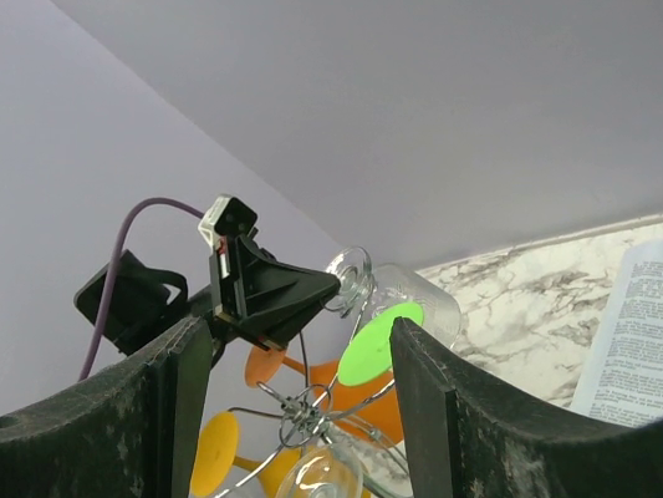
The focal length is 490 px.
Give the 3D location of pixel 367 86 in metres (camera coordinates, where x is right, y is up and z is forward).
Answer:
(0.050, 0.227, 0.692)

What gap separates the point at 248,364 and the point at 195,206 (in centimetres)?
47.7

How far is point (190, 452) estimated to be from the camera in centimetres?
12.3

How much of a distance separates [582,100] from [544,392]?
0.359 metres

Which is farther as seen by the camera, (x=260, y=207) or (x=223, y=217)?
(x=260, y=207)

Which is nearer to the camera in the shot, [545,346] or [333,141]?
[545,346]

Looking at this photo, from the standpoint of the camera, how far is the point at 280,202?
3.272 feet

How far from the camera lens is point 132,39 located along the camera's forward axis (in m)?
0.794

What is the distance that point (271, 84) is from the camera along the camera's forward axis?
75.7 centimetres

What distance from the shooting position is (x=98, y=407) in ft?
0.256

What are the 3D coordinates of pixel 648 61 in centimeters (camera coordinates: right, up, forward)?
(33.4, 19.7, 52.6)

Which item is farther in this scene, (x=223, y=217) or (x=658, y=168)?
(x=658, y=168)

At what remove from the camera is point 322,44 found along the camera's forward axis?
661 mm

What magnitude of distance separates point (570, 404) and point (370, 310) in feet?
1.155

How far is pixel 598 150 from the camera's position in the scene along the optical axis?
0.632m

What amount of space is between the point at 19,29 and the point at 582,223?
924mm

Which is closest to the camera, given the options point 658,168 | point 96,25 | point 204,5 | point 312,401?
point 312,401

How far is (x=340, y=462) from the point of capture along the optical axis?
278mm

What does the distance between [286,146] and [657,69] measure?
0.543 metres

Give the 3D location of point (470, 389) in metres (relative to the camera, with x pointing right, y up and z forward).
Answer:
(0.025, -0.025, 0.088)

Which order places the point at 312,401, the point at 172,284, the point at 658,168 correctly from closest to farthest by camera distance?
the point at 312,401 → the point at 172,284 → the point at 658,168

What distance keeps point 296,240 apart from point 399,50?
473mm

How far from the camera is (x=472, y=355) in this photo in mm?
745
